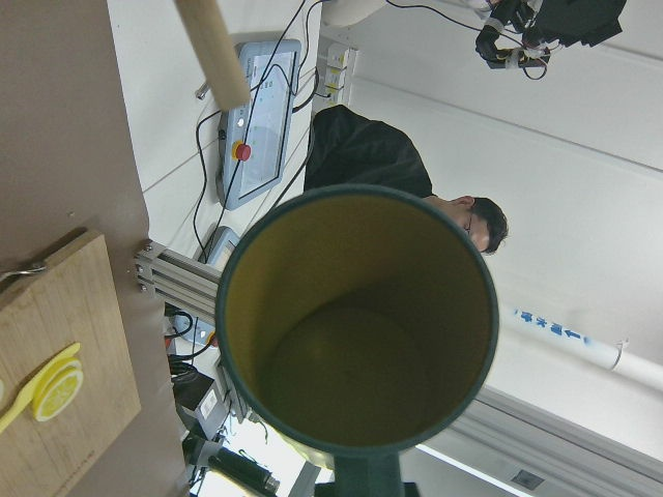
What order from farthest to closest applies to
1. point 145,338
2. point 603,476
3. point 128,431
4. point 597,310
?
point 597,310 > point 128,431 > point 145,338 > point 603,476

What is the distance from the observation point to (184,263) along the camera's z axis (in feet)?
1.79

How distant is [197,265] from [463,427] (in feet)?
1.09

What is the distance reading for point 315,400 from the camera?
0.633 feet

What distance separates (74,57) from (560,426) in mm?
537

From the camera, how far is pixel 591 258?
2.46m

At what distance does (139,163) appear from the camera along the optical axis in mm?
660

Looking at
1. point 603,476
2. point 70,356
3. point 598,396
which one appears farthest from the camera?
point 598,396

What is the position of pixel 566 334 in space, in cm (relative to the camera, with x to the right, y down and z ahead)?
(116.6, 41.7, 239.9)

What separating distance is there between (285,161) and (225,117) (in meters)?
0.34

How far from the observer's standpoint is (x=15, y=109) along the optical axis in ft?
1.15

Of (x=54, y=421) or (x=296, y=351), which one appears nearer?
(x=296, y=351)

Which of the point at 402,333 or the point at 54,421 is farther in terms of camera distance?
the point at 54,421

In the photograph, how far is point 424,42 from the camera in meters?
2.21

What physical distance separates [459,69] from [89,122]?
82.04 inches

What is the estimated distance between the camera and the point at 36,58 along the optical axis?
0.35 metres

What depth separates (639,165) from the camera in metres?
2.12

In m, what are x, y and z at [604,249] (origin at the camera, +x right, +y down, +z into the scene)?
(1.362, -0.012, 2.405)

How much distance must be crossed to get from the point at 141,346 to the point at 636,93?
2.15 m

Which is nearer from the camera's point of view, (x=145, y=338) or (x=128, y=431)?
(x=145, y=338)

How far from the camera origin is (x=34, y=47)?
13.71 inches

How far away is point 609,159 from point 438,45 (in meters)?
0.93

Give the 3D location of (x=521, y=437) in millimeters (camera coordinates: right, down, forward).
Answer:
(181, 177, 459)
